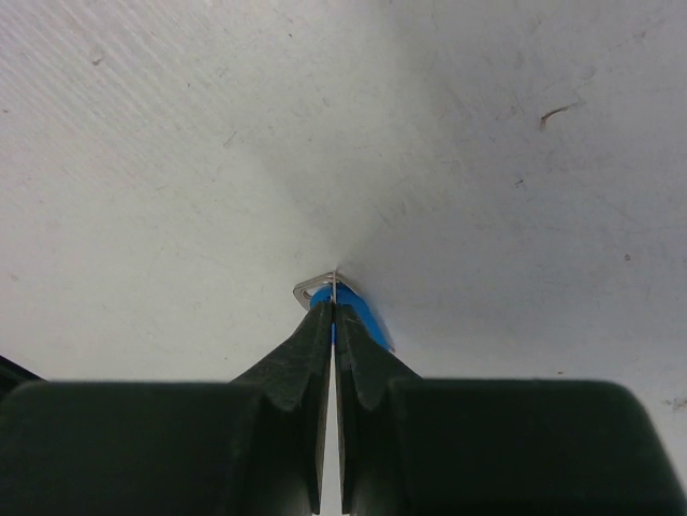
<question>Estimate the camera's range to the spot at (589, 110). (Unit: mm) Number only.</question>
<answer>99</answer>
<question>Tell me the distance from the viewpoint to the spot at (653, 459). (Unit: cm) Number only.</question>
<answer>3.1</answer>
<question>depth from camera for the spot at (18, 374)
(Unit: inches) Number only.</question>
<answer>10.9</answer>
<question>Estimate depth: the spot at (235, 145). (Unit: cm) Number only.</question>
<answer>12.3</answer>
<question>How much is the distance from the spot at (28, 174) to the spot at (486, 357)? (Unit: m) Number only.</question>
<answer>0.185</answer>
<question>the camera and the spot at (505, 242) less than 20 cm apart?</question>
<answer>yes</answer>
